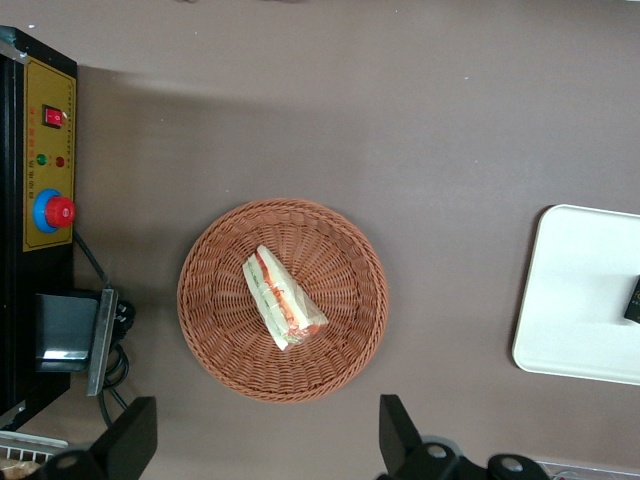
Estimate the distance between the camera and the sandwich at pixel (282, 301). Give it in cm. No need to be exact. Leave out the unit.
50
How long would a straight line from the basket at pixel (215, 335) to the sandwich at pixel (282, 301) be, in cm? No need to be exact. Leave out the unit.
15
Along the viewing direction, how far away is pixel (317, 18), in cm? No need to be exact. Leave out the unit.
56
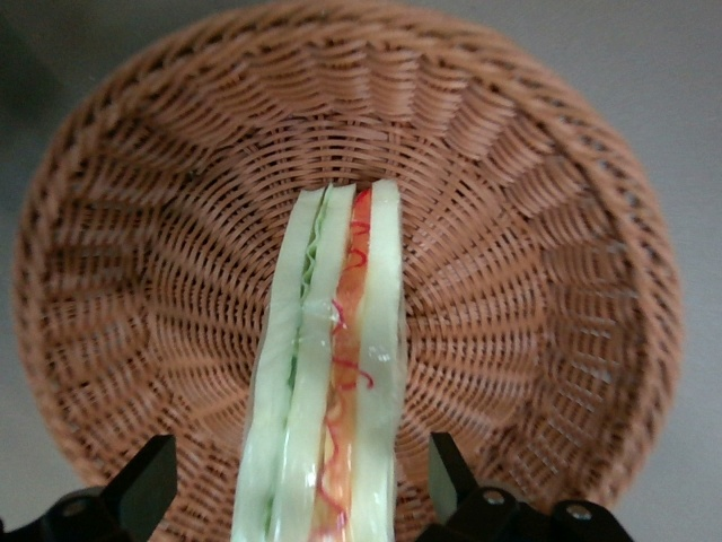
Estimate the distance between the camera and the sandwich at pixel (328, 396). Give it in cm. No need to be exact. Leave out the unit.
15
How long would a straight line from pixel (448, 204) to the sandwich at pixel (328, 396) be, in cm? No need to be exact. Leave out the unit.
11
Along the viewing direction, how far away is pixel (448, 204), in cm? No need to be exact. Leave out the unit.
21
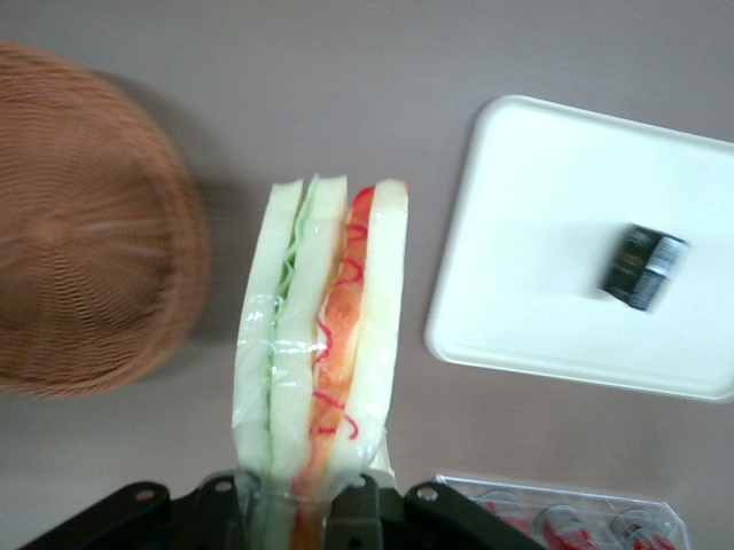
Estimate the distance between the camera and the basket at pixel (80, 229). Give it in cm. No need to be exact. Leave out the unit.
40
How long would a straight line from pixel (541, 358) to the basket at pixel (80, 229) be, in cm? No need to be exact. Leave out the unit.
48
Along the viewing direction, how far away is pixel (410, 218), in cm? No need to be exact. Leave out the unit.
43
